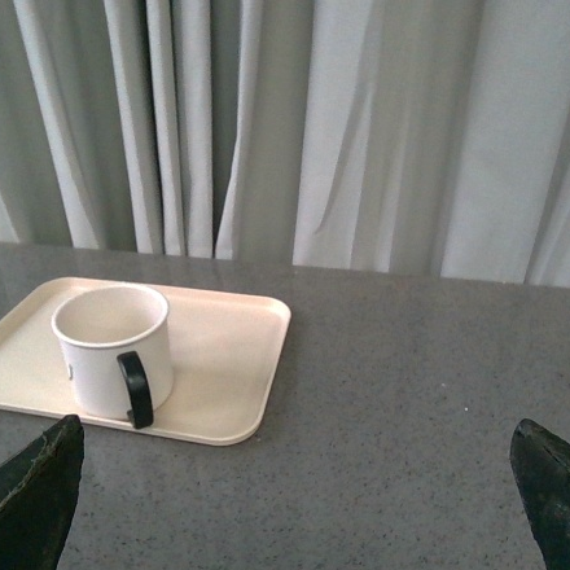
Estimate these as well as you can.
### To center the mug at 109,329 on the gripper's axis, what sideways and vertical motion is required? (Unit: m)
Left 0.144 m, down 0.180 m.

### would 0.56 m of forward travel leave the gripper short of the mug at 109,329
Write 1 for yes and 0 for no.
0

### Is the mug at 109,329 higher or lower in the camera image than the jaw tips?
Higher.

